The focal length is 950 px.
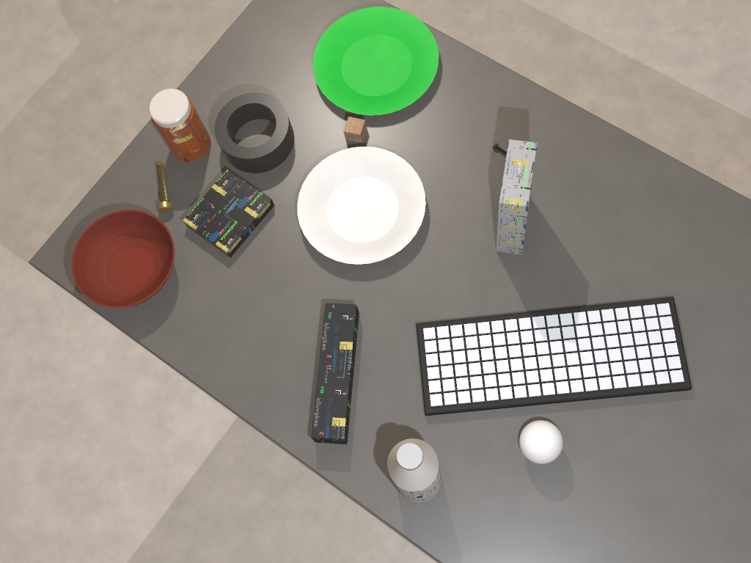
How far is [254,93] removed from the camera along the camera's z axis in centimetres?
144.4

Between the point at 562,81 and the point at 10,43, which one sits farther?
the point at 10,43

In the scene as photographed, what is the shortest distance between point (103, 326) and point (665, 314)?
1467 millimetres

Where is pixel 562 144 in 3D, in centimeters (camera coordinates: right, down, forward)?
(28.0, -20.6, 141.7)

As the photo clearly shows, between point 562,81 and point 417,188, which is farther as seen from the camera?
point 562,81

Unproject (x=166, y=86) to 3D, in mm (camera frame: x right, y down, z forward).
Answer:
(-557, -522, 2525)

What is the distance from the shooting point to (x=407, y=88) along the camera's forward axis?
1.465 m

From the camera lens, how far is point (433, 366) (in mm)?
1304

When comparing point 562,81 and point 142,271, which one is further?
point 562,81

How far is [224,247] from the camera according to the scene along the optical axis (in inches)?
54.62

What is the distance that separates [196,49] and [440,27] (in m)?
0.658

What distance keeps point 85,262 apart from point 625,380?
79.2cm

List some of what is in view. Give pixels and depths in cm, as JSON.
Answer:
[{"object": "bolt", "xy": [163, 190], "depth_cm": 143.8}]

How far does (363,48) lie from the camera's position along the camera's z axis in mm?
1504

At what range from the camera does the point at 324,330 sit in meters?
1.314

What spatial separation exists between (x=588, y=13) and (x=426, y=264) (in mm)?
1381

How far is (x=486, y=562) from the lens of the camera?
122.2 cm

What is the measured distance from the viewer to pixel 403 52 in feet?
4.902
